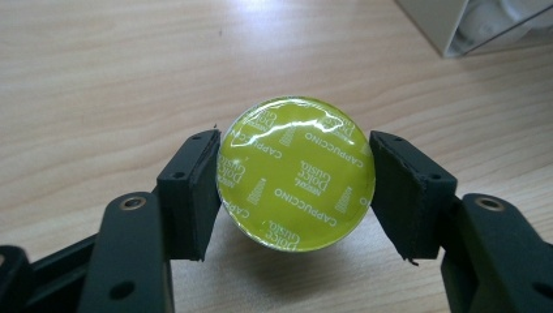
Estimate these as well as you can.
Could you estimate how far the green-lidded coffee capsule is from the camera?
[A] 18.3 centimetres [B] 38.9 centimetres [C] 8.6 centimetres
[C] 8.6 centimetres
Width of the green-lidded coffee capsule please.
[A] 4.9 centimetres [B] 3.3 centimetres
[A] 4.9 centimetres
